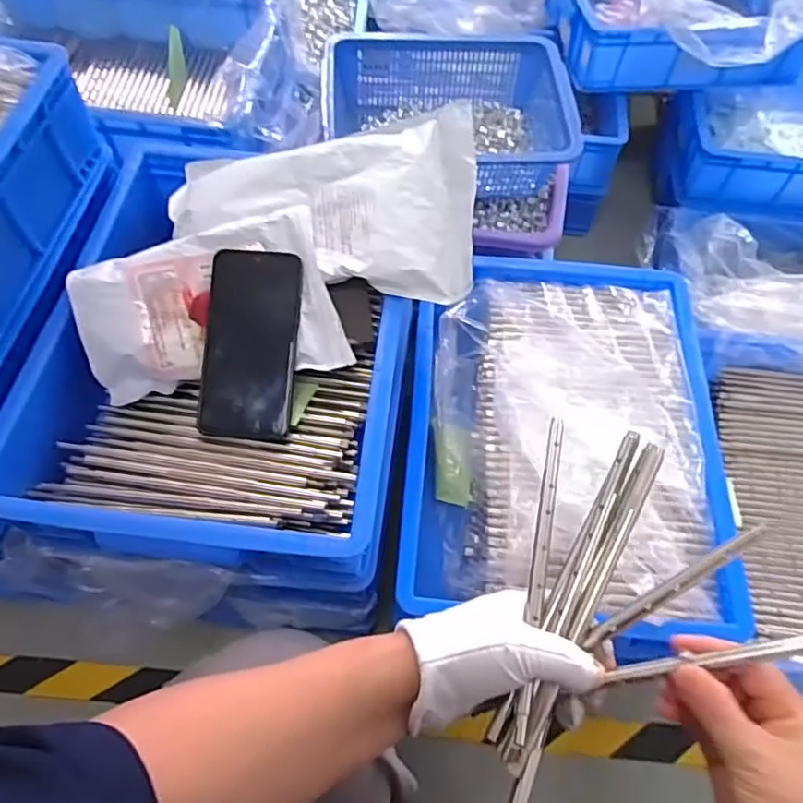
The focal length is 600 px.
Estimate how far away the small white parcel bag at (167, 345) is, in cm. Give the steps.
Edge pixels: (87, 357), (325, 284)
Actual size across the view ≈ 21.5 cm
Size in pixels = √((325 - 87)² + (357 - 284)²) = 249 px
Distance = focal length × actual size / size in pixels = 600 × 21.5 / 249 = 51.8 cm
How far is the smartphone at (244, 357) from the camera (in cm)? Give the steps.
Edge pixels: (259, 251), (242, 439)
Actual size across the view ≈ 16.2 cm
Size in pixels = √((259 - 242)² + (439 - 251)²) = 189 px
Distance = focal length × actual size / size in pixels = 600 × 16.2 / 189 = 51.4 cm
